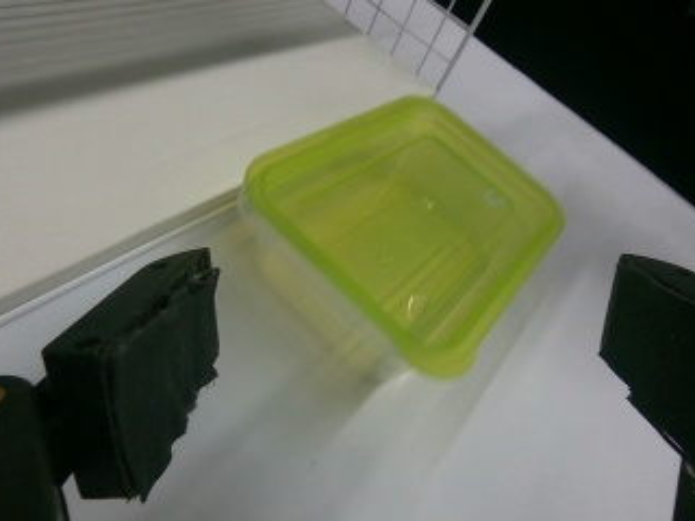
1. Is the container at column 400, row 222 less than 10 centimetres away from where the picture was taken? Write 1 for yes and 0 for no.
0
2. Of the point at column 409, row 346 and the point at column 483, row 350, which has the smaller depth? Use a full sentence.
Of the two, the point at column 409, row 346 and the point at column 483, row 350, the one nearest the camera is the point at column 409, row 346.
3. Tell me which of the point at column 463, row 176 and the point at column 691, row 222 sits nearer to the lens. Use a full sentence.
In the depth comparison of the point at column 463, row 176 and the point at column 691, row 222, the closer one is the point at column 463, row 176.
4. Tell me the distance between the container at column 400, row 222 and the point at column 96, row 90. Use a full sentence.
The segment joining the container at column 400, row 222 and the point at column 96, row 90 has a length of 16.6 centimetres.
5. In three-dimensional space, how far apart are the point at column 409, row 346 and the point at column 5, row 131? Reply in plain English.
Straight-line distance, the point at column 409, row 346 to the point at column 5, row 131: 18.3 centimetres.
